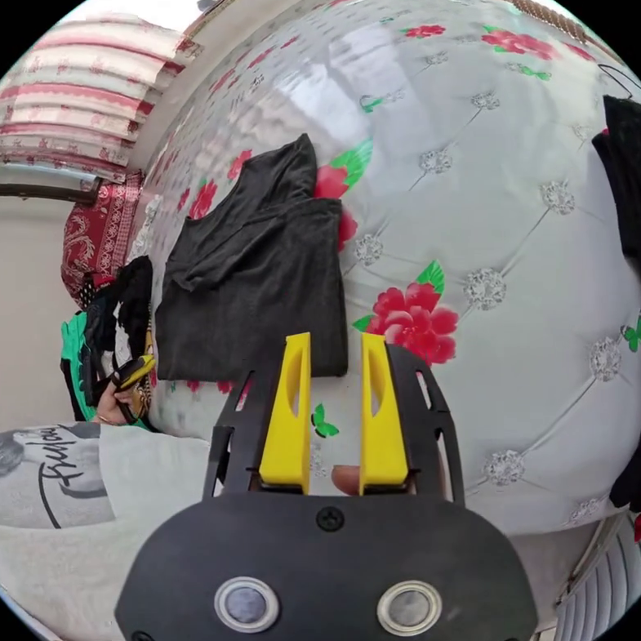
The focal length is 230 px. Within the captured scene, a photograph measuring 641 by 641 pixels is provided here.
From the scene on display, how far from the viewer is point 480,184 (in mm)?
161

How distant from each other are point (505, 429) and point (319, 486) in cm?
20.6

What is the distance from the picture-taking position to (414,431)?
2.60 inches

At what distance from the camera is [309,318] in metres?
0.248

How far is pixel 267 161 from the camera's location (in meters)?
0.346

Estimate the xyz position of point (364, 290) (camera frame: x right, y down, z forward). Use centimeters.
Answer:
(4.3, -3.0, 22.2)

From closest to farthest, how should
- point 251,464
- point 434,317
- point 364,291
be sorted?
point 251,464, point 434,317, point 364,291

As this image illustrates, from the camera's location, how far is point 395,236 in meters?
0.207

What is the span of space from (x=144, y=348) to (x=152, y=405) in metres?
0.200

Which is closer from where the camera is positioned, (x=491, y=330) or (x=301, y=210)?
(x=491, y=330)

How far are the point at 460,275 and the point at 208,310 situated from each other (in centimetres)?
36.8

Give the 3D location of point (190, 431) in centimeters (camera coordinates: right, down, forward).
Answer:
(-29.0, 23.9, 41.9)

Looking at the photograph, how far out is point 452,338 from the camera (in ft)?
0.553

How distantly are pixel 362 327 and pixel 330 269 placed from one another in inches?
2.67

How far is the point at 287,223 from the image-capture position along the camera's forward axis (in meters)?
0.284

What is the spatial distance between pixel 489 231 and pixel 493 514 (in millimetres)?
247

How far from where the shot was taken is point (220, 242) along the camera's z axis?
0.397m

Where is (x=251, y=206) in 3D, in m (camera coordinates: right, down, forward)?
(-0.113, -0.191, 0.350)

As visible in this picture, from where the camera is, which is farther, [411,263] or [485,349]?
[411,263]

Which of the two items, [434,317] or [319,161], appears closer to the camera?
[434,317]

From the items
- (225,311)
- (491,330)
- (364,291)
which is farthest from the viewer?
(225,311)

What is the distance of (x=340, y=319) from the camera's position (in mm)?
224

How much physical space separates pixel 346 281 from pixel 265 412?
182 mm
